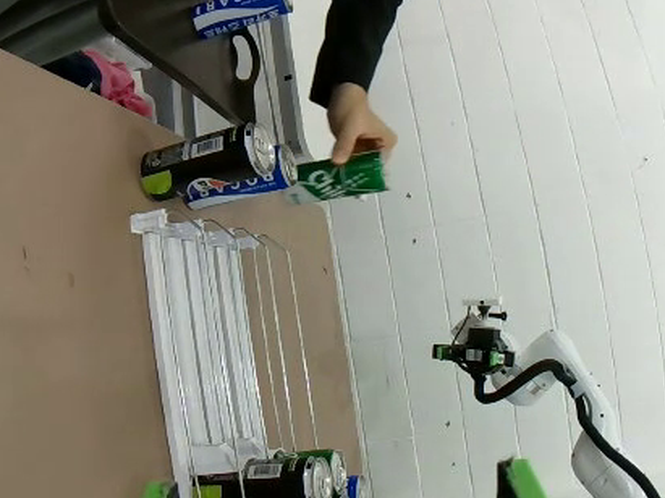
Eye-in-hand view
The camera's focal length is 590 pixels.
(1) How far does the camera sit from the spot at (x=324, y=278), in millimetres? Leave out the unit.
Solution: 1150
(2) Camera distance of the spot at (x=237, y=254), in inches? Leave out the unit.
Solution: 30.5
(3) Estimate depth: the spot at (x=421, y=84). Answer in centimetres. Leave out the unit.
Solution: 222.8
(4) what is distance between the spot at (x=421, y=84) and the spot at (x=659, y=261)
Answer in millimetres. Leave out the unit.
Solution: 1123
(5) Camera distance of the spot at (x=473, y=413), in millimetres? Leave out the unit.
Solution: 2021
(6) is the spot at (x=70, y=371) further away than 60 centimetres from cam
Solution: no
